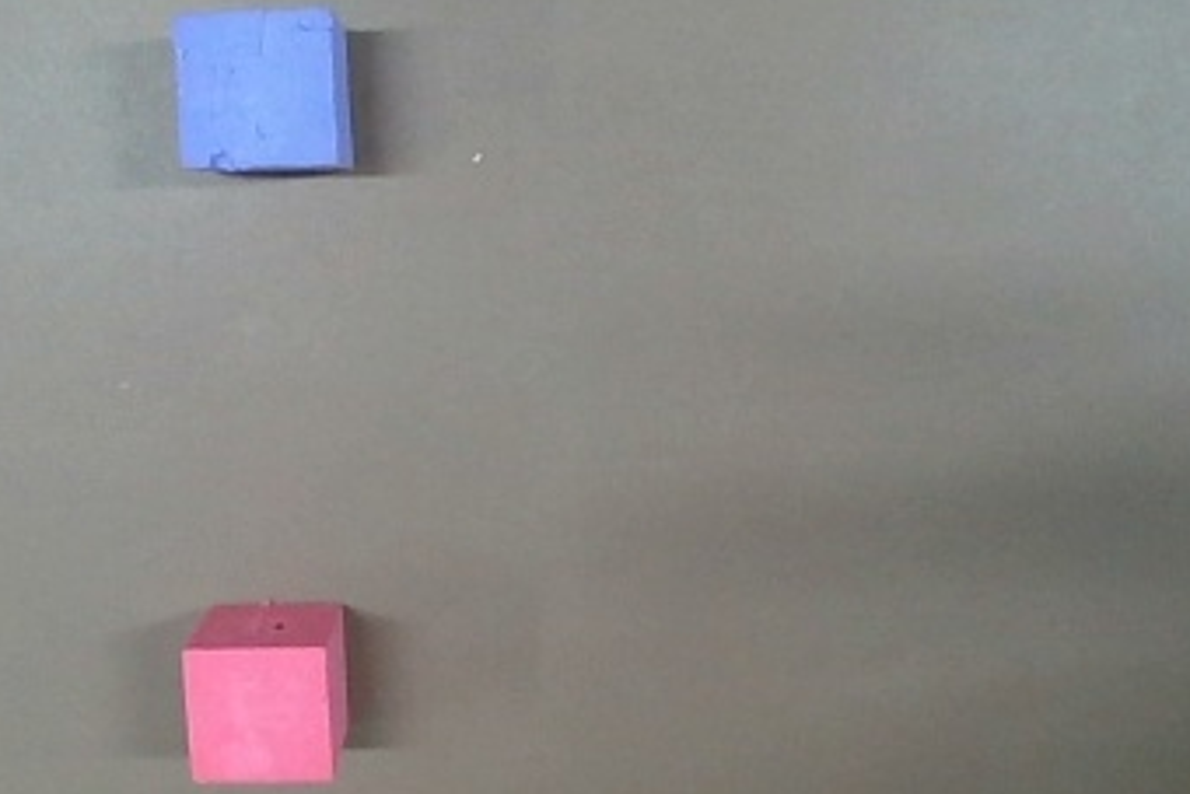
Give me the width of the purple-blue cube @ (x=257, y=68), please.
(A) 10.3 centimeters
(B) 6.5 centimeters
B
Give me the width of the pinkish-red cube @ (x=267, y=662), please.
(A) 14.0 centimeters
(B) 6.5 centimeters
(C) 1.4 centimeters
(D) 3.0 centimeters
B
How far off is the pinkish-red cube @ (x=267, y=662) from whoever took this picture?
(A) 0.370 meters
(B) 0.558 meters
B
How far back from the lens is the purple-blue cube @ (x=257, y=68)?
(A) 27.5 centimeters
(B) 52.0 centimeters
B
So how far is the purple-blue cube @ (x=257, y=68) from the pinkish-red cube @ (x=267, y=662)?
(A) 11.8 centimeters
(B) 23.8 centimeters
B
